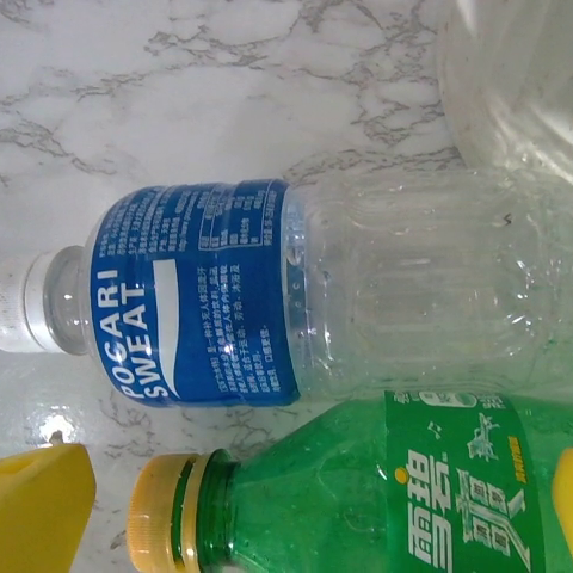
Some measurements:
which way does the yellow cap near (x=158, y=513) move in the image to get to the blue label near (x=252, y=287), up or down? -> Up
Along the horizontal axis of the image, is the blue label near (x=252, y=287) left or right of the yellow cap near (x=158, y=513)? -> Right
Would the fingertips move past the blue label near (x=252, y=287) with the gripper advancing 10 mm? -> No
